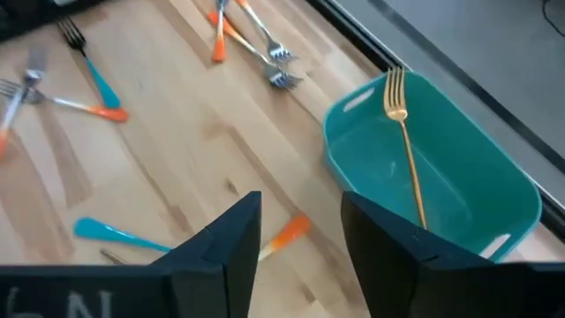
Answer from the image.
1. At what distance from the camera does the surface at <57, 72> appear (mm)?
392 mm.
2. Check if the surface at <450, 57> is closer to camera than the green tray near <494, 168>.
Nope.
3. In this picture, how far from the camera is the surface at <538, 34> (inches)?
Somewhere near 69.3 in.
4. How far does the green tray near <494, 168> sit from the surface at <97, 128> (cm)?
Best guess: 46.8 cm.
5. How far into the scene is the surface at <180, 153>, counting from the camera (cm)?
About 35.6 cm from the camera.
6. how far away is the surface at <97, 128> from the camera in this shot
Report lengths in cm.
About 36.3 cm from the camera.
